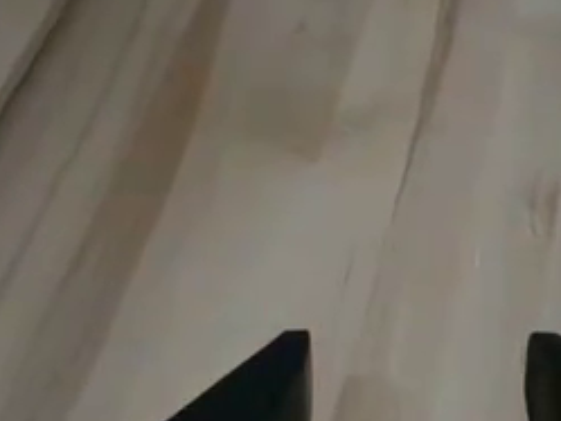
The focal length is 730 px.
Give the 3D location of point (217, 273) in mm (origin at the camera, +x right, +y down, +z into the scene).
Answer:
(-29, 31, 356)

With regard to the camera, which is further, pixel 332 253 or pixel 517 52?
pixel 517 52

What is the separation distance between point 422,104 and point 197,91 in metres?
0.128

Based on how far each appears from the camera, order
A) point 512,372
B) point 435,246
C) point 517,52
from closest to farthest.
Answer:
point 512,372 → point 435,246 → point 517,52

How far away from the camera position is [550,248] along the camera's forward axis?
0.395m

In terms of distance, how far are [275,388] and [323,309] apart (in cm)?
27.6

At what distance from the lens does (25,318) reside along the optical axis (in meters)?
0.332

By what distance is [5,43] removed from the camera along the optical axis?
338mm

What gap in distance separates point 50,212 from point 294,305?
122 millimetres

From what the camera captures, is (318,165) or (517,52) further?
(517,52)

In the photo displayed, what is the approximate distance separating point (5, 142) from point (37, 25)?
5.9 cm

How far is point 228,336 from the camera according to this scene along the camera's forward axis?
1.127ft

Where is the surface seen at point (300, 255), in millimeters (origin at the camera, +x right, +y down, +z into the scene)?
(11, 23, 368)

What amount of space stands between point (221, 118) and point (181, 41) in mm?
52

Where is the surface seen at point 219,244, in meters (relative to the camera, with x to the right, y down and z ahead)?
(-0.029, 0.017, 0.363)

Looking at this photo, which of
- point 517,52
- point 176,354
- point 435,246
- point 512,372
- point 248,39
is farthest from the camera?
point 517,52

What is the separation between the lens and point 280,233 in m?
0.371

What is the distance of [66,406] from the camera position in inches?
12.55

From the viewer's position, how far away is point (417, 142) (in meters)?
0.410

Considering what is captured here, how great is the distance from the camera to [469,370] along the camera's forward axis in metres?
0.356

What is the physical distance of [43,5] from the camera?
35.1 centimetres

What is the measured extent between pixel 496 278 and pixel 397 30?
0.164m
